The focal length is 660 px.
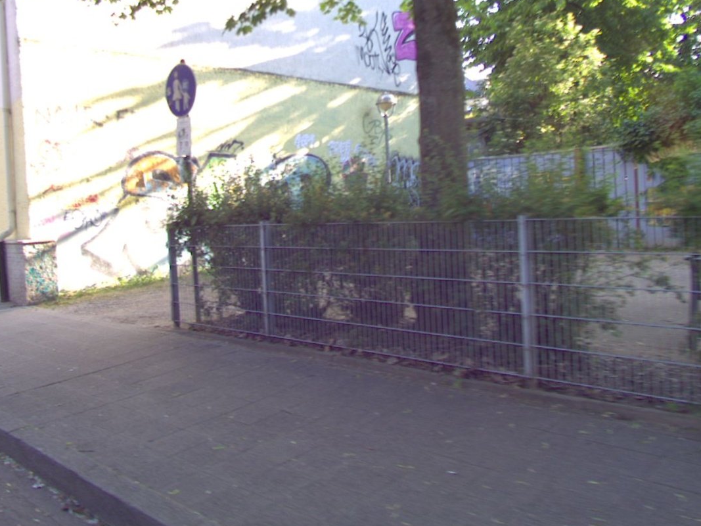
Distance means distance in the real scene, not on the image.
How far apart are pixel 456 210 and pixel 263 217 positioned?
2395 mm

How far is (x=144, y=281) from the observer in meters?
10.8

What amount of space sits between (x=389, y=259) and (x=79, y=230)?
6.77m

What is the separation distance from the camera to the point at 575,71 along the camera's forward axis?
19.8 meters

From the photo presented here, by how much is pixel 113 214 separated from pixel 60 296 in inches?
62.7

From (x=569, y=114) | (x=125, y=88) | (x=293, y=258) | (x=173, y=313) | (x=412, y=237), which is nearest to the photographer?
(x=412, y=237)

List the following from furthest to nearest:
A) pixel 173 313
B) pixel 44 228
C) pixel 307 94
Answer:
pixel 307 94 > pixel 44 228 > pixel 173 313

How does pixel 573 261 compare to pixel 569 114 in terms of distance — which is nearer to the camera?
pixel 573 261

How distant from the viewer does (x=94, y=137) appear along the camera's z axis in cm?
1019

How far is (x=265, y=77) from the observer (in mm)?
13047

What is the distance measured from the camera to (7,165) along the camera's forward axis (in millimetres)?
9617

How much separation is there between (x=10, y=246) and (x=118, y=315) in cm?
265

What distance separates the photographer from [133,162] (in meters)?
10.8

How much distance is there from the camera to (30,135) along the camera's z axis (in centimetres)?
940

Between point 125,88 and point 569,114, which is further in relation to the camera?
point 569,114

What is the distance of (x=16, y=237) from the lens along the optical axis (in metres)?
9.78

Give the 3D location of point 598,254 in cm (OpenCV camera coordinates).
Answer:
(146, -6, 409)

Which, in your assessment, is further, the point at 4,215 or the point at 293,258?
the point at 4,215

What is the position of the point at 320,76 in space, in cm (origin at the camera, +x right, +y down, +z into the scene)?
(-67, -403, 1440)

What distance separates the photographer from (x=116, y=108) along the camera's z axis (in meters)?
10.5

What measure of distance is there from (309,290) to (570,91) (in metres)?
15.7

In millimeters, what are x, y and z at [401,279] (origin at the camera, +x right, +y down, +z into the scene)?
(385, 120, 5149)

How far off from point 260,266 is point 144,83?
638cm
